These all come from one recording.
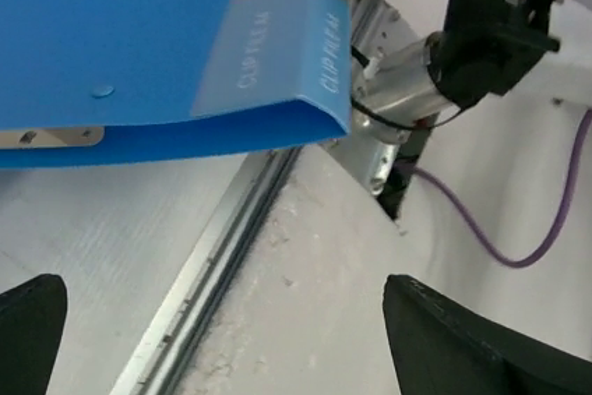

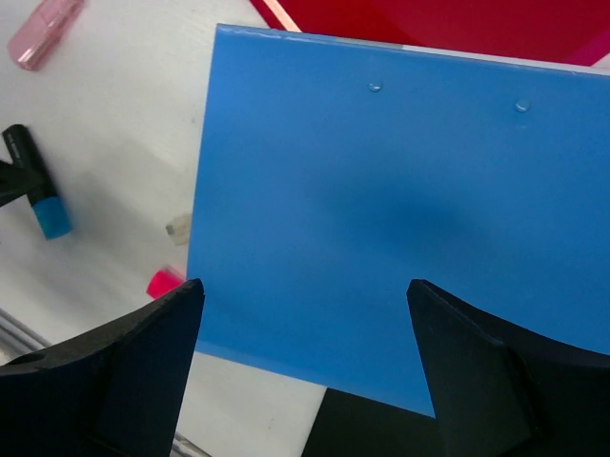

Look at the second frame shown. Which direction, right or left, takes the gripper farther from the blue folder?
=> Left
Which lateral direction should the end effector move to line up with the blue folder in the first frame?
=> Left
